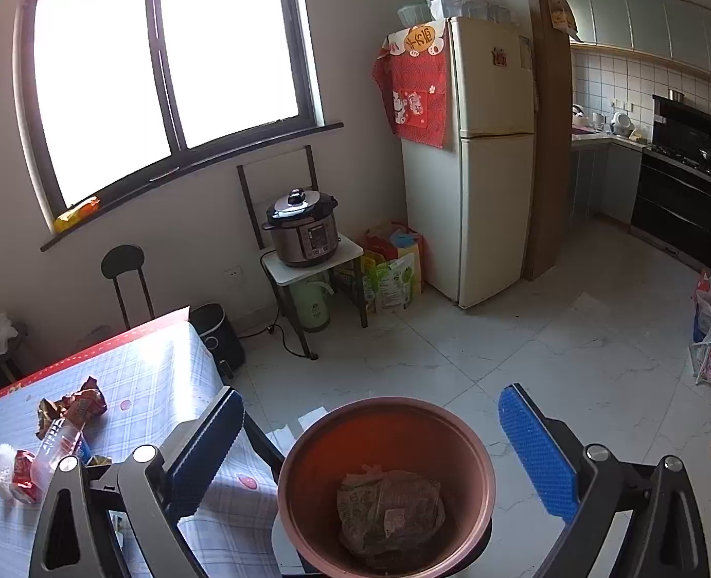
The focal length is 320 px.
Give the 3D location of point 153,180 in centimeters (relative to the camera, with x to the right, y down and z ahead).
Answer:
(-89.1, -48.0, 112.9)

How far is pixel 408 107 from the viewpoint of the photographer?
1279mm

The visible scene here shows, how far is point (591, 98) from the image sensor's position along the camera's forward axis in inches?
83.30

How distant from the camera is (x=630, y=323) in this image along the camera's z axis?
4.136ft

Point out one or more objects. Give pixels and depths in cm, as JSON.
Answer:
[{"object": "fridge", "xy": [478, 160], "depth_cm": 114.7}, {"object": "pressure cooker", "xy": [301, 227], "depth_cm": 118.5}, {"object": "brown bin", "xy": [386, 485], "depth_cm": 46.4}, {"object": "crumpled bag", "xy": [391, 513], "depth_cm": 42.1}]

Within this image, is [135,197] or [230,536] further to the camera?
[135,197]

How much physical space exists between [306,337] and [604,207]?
2.78m

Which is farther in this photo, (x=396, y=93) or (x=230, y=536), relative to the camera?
(x=396, y=93)

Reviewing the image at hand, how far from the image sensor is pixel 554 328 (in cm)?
137.3

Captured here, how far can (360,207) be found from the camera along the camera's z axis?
171.7 cm

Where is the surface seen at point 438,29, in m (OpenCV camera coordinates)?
(0.306, -1.014, 0.893)

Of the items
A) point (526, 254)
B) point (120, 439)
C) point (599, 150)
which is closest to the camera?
point (120, 439)

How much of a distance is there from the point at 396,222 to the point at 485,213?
663 millimetres

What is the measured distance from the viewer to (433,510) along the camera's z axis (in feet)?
1.42

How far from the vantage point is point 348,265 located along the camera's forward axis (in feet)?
5.16

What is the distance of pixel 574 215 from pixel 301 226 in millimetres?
2150

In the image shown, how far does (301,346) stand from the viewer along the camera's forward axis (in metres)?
1.56

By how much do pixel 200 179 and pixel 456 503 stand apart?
146.6cm
